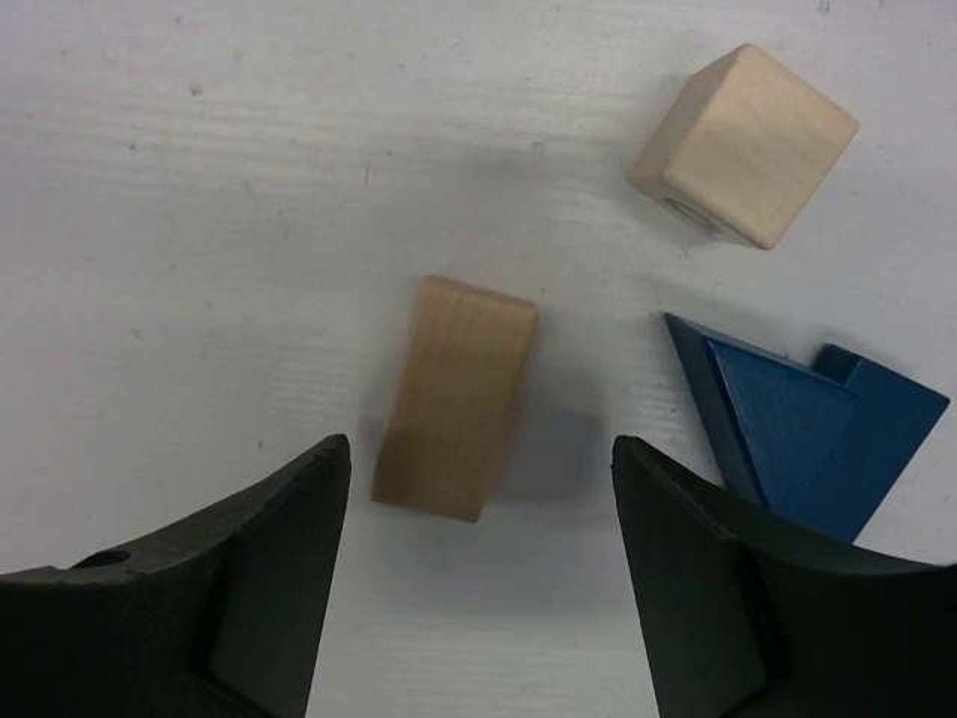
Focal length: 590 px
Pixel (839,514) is 0.019m above the work surface.
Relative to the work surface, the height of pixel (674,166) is 0.024m.
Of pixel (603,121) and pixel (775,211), pixel (603,121) is lower.
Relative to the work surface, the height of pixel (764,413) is 0.021m.
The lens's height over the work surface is 0.146m.
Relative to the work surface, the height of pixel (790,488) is 0.021m.
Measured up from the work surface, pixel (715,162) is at 0.024m.
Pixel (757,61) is 0.027m above the work surface.
